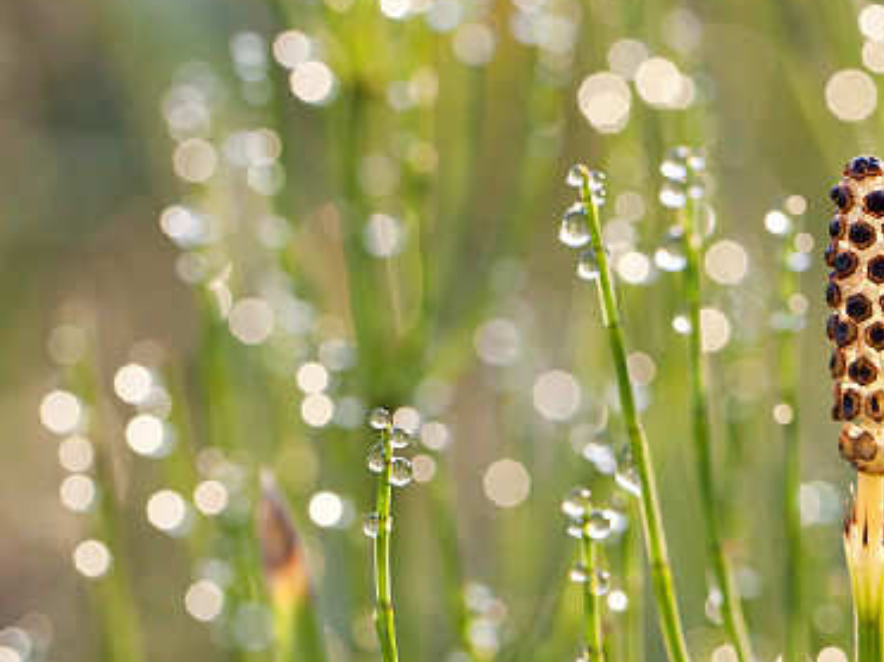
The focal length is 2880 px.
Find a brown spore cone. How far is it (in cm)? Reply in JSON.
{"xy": [875, 315], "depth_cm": 18.9}
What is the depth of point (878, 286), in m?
0.188
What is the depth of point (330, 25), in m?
0.288
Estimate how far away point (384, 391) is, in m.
0.274
